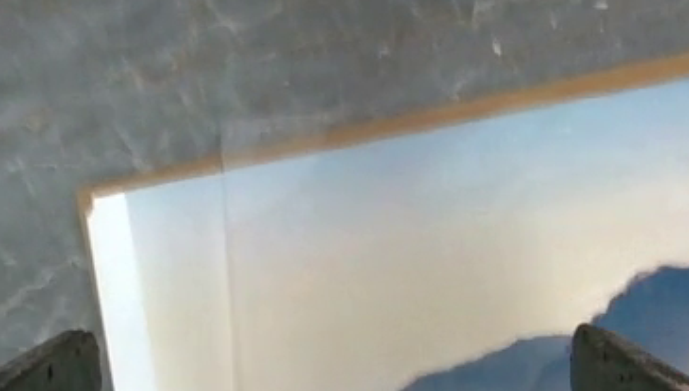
distance camera the spot at pixel (x=95, y=231)
around 0.342 m
Checking: how far is the spot at pixel (x=608, y=284) from the spot at pixel (x=346, y=57)?
around 0.155 m
How far does the camera sit from the spot at pixel (x=240, y=27)?
around 0.385 m
depth of the spot at pixel (x=420, y=99)
around 0.377 m
does the spot at pixel (x=346, y=57) sit closer to the lens than the spot at pixel (x=386, y=374) does
no
Roughly how far is the spot at pixel (x=240, y=27) from the spot at pixel (x=95, y=231) in the actual scene?
around 0.117 m
Compute the depth of the spot at pixel (x=608, y=284) in camera coordinates.
around 0.346 m
Give me the range from the camera to the spot at pixel (x=474, y=112).
around 0.373 m
